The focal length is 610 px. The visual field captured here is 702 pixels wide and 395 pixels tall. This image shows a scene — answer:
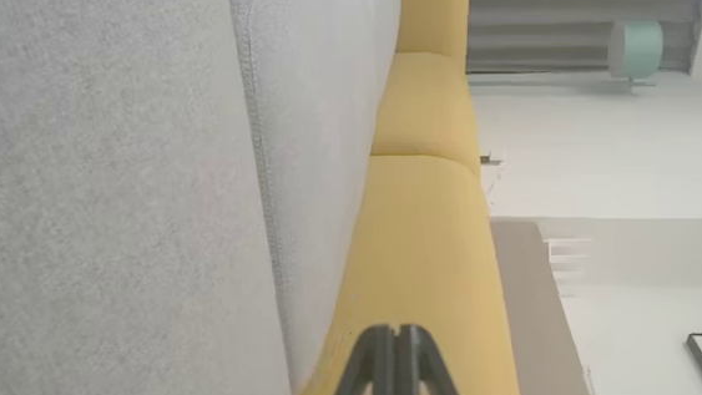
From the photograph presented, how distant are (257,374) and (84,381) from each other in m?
0.21

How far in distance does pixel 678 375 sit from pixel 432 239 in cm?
101.0

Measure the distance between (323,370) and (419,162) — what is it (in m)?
0.92

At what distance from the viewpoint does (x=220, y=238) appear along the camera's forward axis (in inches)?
14.25

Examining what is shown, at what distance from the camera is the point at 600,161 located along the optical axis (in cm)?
253.3

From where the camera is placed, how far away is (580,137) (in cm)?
278.2

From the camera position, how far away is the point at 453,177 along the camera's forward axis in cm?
165.7

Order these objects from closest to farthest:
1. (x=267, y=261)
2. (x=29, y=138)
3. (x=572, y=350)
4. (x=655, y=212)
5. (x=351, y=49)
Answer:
(x=29, y=138), (x=267, y=261), (x=351, y=49), (x=572, y=350), (x=655, y=212)

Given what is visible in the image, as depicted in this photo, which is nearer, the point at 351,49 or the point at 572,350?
the point at 351,49

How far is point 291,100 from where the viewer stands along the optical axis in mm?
691

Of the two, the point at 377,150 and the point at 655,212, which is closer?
the point at 377,150

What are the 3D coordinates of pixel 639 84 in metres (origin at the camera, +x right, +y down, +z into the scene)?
(1.658, -0.652, 3.535)

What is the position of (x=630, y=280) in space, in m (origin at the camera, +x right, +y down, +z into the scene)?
(1.024, 0.302, 2.158)

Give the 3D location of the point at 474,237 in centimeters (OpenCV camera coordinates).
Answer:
(28.2, 9.2, 138.6)

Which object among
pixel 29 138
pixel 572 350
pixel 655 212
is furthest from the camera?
pixel 655 212

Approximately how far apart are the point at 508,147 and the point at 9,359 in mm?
2645

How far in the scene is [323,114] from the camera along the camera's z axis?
2.653ft

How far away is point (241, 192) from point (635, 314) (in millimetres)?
1963

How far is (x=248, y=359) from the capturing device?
0.40m

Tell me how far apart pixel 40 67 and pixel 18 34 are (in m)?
0.01

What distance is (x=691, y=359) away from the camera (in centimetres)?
179.4

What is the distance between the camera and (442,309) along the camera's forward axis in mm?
1106

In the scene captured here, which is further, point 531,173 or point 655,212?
point 531,173
